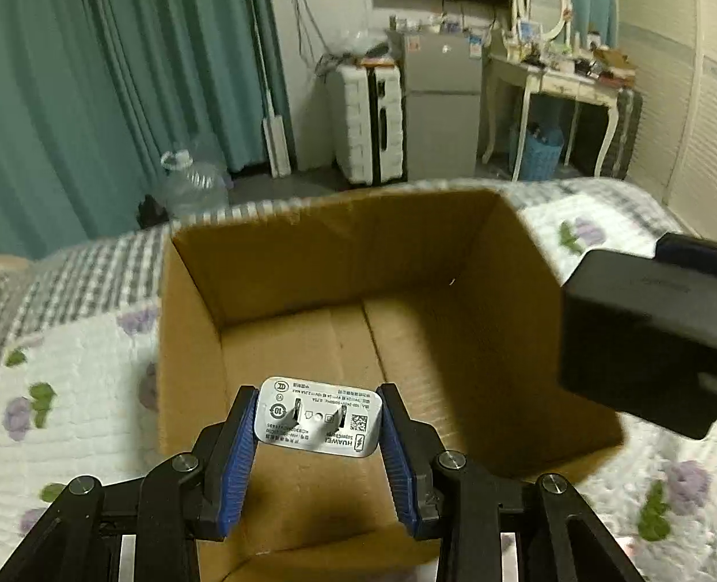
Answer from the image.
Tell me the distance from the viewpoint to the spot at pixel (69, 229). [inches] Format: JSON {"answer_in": 40.2}
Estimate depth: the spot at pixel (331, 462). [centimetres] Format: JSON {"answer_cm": 21.6}
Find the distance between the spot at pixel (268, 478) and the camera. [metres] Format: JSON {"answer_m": 0.207}
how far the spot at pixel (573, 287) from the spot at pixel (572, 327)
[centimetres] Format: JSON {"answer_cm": 1.2}
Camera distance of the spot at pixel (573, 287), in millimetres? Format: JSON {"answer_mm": 91}
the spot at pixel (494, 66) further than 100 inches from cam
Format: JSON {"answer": false}
